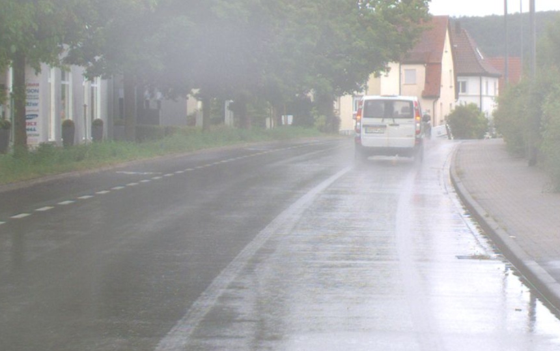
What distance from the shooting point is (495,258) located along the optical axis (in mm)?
22748

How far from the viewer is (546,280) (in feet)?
63.5

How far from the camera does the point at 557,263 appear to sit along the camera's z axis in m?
20.1

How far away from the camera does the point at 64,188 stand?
37716 millimetres

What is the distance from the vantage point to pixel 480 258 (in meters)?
22.8

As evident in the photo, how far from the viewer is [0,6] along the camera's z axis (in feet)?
110

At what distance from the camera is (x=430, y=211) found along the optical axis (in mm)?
60019

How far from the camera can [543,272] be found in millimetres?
20273

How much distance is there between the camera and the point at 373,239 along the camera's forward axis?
60.0m
